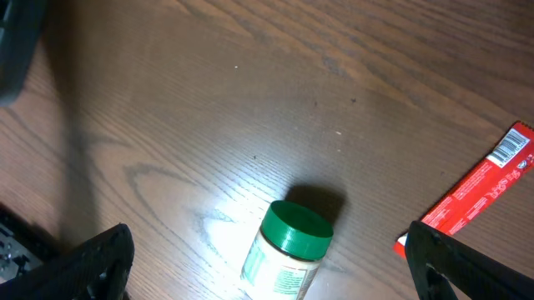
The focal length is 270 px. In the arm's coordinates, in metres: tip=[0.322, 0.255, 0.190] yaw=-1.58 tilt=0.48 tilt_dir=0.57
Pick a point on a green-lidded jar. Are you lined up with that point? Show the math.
Green-lidded jar: at (295, 232)
Spot straight below the gripper: (317, 177)
Gap right in the picture ≈ -0.012 m
Gap up in the picture ≈ -0.040 m
Picture right, in the arm's axes = (cos(yaw), sin(yaw)) = (cos(-1.58), sin(-1.58)) = (-0.009, -1.000)
Picture up, in the arm's axes = (-sin(yaw), cos(yaw)) = (1.000, -0.009)
Move = gap right × picture right + gap up × picture up = -0.012 × (-0.009, -1.000) + (-0.040) × (1.000, -0.009) = (-0.040, 0.012) m
Goal = tip + move = (0.322, 0.255) + (-0.040, 0.012) = (0.282, 0.267) m
Length of the move = √((-0.040)² + 0.012²) = 0.042 m
Lined up (within 0.02 m)? 0.042 ≥ 0.02, so no
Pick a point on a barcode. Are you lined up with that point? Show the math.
Barcode: at (514, 141)
Spot straight below the gripper: (317, 177)
Gap right in the picture ≈ 0.168 m
Gap up in the picture ≈ 0.040 m
Picture right, in the arm's axes = (cos(yaw), sin(yaw)) = (cos(-1.58), sin(-1.58)) = (-0.009, -1.000)
Picture up, in the arm's axes = (-sin(yaw), cos(yaw)) = (1.000, -0.009)
Move = gap right × picture right + gap up × picture up = 0.168 × (-0.009, -1.000) + 0.040 × (1.000, -0.009) = (0.038, -0.168) m
Goal = tip + move = (0.322, 0.255) + (0.038, -0.168) = (0.360, 0.087) m
Length of the move = √(0.038² + (-0.168)²) = 0.172 m
Lined up (within 0.02 m)? 0.172 ≥ 0.02, so no
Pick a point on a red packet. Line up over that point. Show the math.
Red packet: at (509, 162)
Spot straight below the gripper: (317, 177)
Gap right in the picture ≈ 0.164 m
Gap up in the picture ≈ 0.022 m
Picture right, in the arm's axes = (cos(yaw), sin(yaw)) = (cos(-1.58), sin(-1.58)) = (-0.009, -1.000)
Picture up, in the arm's axes = (-sin(yaw), cos(yaw)) = (1.000, -0.009)
Move = gap right × picture right + gap up × picture up = 0.164 × (-0.009, -1.000) + 0.022 × (1.000, -0.009) = (0.021, -0.164) m
Goal = tip + move = (0.322, 0.255) + (0.021, -0.164) = (0.343, 0.091) m
Length of the move = √(0.021² + (-0.164)²) = 0.165 m
Lined up to begin with (within 0.02 m)? 0.165 ≥ 0.02, so no
